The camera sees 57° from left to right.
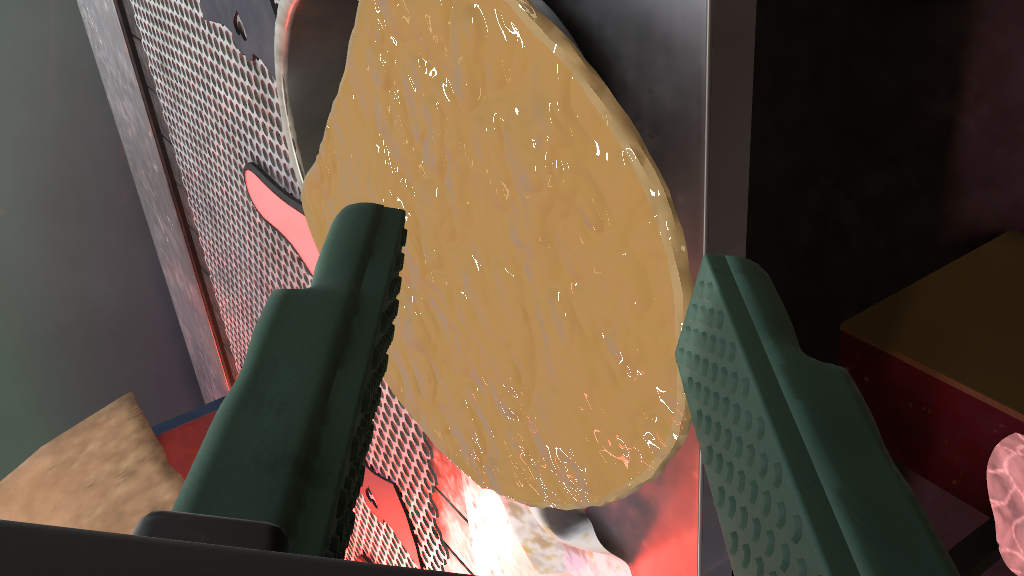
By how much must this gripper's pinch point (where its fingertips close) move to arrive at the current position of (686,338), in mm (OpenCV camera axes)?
(22, 9, -2)

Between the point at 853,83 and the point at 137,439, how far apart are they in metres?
1.04

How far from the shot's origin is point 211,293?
133.9 centimetres

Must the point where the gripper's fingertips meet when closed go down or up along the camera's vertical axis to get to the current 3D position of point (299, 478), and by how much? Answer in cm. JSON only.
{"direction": "down", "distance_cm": 1.9}

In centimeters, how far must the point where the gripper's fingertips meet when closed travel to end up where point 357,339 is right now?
4.8

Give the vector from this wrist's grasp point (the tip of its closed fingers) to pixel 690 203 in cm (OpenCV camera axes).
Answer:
(6.5, -3.3, 21.8)

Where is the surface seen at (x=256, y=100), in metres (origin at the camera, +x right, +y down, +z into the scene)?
(-0.225, -0.165, 0.827)

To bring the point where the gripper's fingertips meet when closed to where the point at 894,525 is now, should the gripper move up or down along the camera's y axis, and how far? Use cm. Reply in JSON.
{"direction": "down", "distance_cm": 2.5}

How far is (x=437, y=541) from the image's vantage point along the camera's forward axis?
2.761 ft

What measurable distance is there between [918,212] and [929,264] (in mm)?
70

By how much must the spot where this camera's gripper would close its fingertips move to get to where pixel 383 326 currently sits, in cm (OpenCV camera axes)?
(-2.2, 0.6, -3.3)

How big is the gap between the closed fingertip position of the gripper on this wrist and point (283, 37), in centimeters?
33.5

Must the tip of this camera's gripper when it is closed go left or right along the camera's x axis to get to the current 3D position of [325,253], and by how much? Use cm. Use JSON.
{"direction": "left", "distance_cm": 3.1}

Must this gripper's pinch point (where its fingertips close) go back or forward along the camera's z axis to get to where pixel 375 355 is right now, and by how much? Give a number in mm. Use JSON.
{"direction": "back", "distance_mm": 40}

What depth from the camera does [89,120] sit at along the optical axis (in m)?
1.83

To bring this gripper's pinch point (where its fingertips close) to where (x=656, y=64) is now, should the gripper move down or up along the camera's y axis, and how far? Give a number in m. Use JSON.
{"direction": "up", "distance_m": 0.084}

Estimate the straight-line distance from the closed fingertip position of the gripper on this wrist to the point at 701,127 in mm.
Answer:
216

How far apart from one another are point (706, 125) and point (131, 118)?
1154 mm

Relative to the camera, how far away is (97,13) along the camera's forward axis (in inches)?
49.20

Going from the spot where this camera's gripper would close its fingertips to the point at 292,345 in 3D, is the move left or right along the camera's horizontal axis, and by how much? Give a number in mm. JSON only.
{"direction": "left", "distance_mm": 31}
